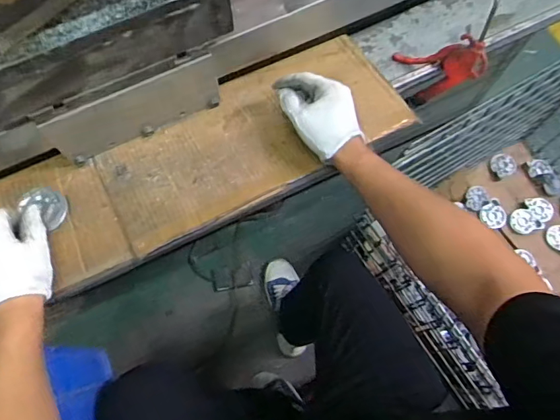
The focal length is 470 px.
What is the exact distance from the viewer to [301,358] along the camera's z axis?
1.184 metres

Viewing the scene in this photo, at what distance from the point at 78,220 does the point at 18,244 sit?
0.286 ft

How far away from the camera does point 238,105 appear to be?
0.635m

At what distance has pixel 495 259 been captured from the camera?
0.456 metres

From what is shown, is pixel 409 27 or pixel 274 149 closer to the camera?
pixel 274 149

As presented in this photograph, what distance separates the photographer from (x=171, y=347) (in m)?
1.273

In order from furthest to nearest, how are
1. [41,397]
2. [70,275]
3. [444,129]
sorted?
[444,129] → [70,275] → [41,397]

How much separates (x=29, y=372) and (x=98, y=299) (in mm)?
841

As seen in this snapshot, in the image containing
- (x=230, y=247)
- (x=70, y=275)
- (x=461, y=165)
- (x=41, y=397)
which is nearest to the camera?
(x=41, y=397)

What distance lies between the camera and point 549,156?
132.4 cm

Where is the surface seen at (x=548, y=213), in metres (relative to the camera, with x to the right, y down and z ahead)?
(0.735, 0.010, 1.294)

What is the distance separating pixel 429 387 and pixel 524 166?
0.910 m

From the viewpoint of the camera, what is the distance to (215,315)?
1294 millimetres

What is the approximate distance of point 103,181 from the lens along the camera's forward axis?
0.595 metres

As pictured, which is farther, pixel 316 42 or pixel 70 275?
pixel 316 42

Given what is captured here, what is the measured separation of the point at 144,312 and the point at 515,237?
1024 millimetres

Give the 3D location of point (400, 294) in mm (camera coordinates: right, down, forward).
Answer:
(269, 190, 1052)

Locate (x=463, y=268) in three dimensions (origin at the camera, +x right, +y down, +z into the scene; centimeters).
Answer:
(18.4, 5.9, 47.2)

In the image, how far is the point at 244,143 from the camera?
1.986 feet

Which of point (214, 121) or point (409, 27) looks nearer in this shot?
point (214, 121)

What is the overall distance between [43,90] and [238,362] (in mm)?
873

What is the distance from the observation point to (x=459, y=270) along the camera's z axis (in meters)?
0.475
